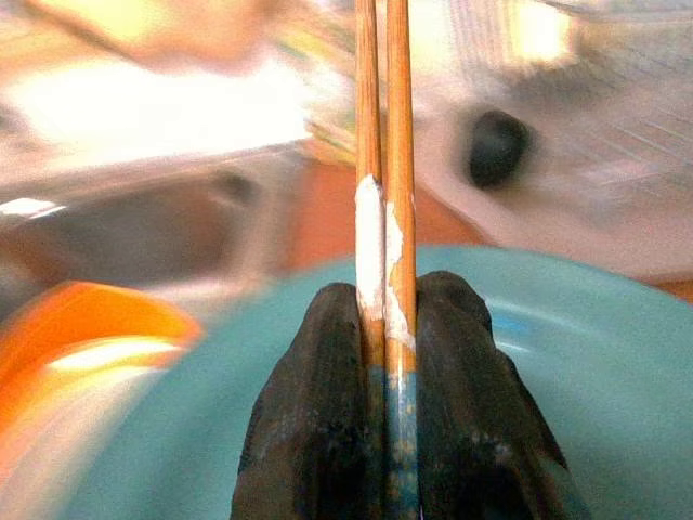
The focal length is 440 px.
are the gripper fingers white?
no, they're black

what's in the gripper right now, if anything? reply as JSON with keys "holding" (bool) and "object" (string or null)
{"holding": true, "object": "two thin wooden sticks"}

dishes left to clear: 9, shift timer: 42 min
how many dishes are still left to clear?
There are 9 dishes left to clear.

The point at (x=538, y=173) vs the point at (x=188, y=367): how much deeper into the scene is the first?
0.096 m

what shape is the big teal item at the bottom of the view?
round, with a curved rim

